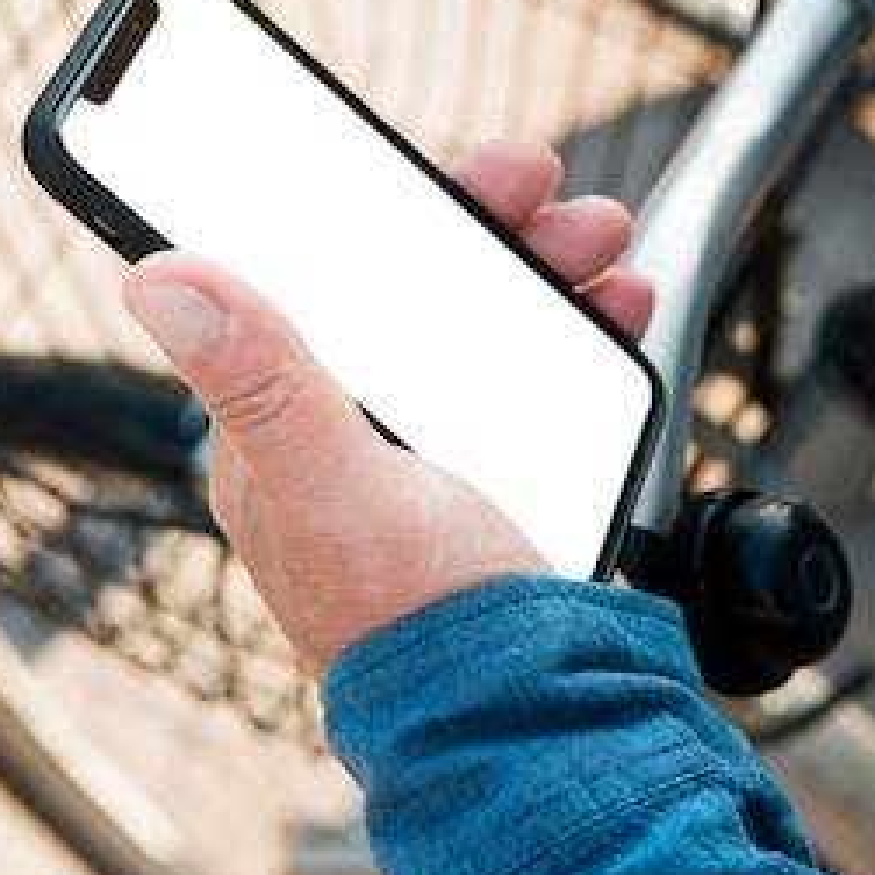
Q1. I want to know how far the smartphone is from the camera.
A1. 0.620 metres

